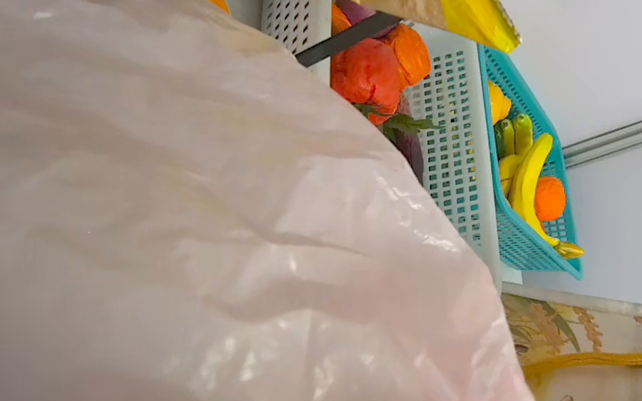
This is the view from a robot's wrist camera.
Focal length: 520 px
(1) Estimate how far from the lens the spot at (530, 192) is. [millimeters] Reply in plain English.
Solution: From where the picture was taken, the spot at (530, 192) is about 703 millimeters away.
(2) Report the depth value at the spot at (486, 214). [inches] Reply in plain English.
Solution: In this image, the depth of the spot at (486, 214) is roughly 20.2 inches.
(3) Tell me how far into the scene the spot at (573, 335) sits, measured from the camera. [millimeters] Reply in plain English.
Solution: From the lens, the spot at (573, 335) is about 459 millimeters away.
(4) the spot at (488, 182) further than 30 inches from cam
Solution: no
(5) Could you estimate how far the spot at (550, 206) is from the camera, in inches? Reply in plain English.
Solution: The spot at (550, 206) lies at roughly 30.8 inches from the camera.
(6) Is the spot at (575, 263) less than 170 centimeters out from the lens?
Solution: yes
